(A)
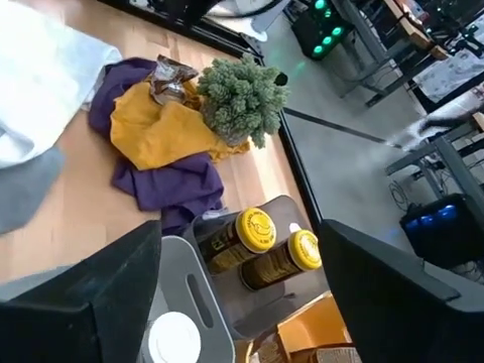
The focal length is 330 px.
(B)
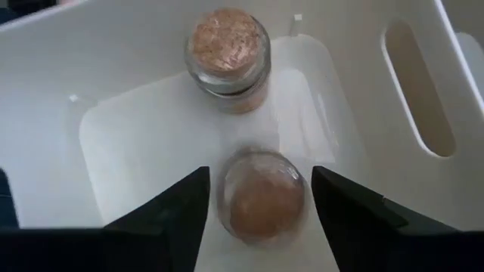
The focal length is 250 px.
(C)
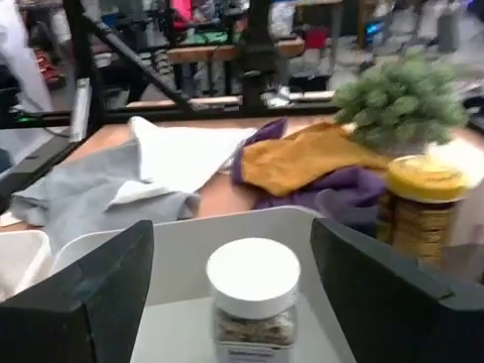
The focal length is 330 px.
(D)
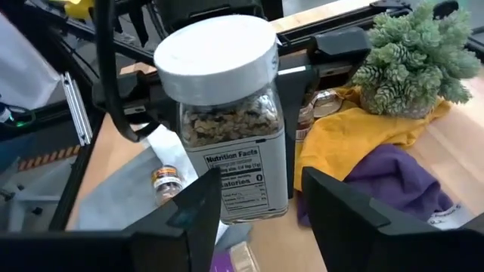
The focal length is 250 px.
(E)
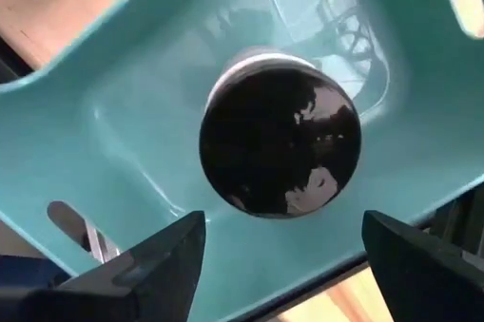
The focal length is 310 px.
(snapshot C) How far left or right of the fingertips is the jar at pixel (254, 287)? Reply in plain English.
To line the gripper up with the jar at pixel (254, 287), it needs to move 0.017 m right.
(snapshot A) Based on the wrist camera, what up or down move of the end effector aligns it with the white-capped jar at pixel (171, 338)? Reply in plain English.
The gripper's vertical error to the white-capped jar at pixel (171, 338), expressed in its own frame, is 0.148 m down.
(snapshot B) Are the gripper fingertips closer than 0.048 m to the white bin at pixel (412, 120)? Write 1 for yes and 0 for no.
0
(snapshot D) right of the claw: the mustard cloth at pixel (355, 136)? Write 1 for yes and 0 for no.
1
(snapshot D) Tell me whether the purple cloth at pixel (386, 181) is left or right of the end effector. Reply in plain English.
With respect to the fingers, the purple cloth at pixel (386, 181) is located on the right.
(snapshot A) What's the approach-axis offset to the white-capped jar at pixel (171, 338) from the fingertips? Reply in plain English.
The along-axis distance from the fingertips to the white-capped jar at pixel (171, 338) works out to 0.098 m.
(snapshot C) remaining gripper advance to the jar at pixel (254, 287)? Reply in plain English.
The axial distance from the jaws to the jar at pixel (254, 287) is 0.029 m.
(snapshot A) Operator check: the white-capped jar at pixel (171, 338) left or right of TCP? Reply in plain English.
Measured against the claw, the white-capped jar at pixel (171, 338) lies left.
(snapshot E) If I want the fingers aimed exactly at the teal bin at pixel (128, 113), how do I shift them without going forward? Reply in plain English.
Getting the TCP in line with the teal bin at pixel (128, 113) takes 0.091 m left and 0.022 m up.
